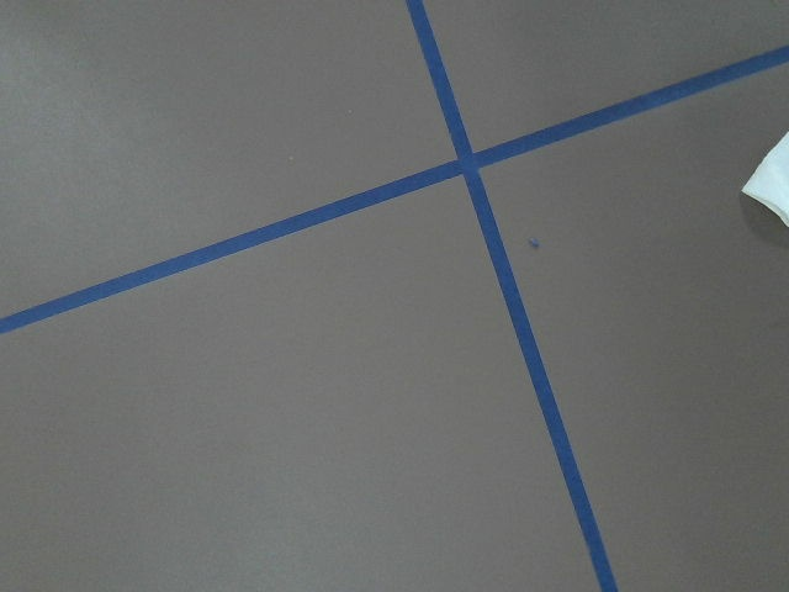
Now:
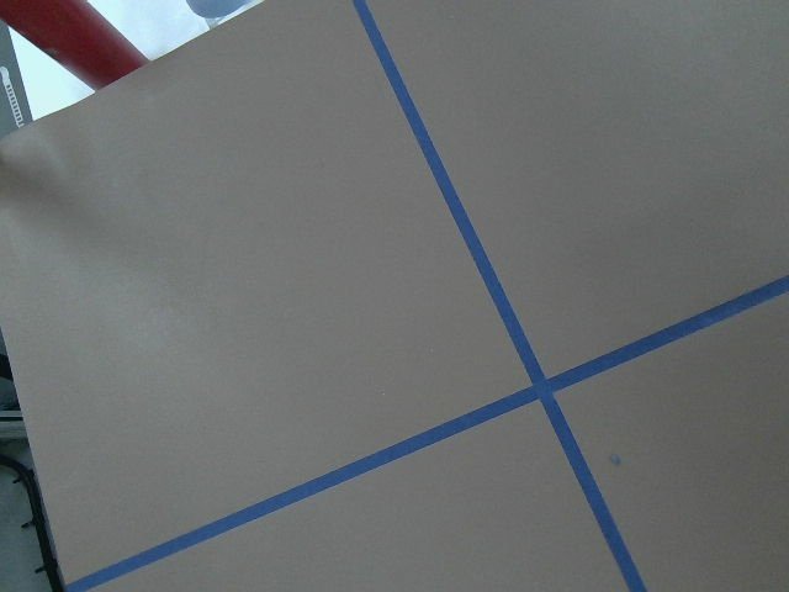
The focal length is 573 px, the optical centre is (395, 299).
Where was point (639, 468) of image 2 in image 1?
[557, 253]
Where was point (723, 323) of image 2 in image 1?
[670, 106]
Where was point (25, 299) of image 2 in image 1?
out of view
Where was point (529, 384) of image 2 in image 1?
[454, 157]
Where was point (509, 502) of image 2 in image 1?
[418, 281]
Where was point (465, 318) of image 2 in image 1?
[391, 78]
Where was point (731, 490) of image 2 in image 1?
[647, 281]
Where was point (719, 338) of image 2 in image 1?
[663, 122]
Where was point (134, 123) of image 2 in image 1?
out of view
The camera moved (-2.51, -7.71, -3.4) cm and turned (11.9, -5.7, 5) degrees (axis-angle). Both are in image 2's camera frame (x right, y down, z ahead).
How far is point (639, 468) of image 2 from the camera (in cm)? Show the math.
In image 1: (557, 253)
Lens distortion: small
Without the rotation = (557, 253) rotated by (-11.9, 5.7, -5) degrees = (622, 356)
Parallax in y = 356 - 468 = -112 px
Pixels from centre = 356 - 299 = 57 px
Depth = (focal length * move down - pixels from centre * move ahead) / parallax = (573 * (-7.71) - 57 * (-3.4)) / (-112) = (-4417.83 - (-193.8)) / (-112) = -4224.03 / (-112) = 37.7 cm
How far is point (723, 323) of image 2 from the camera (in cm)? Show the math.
In image 1: (670, 106)
Lens distortion: small
Without the rotation = (670, 106) rotated by (-11.9, 5.7, -5) degrees = (714, 200)
Parallax in y = 200 - 323 = -123 px
Pixels from centre = 200 - 299 = -99 px
Depth = (focal length * move down - pixels from centre * move ahead) / parallax = (573 * (-7.71) - (-99) * (-3.4)) / (-123) = (-4417.83 - 336.6) / (-123) = -4754.43 / (-123) = 38.7 cm
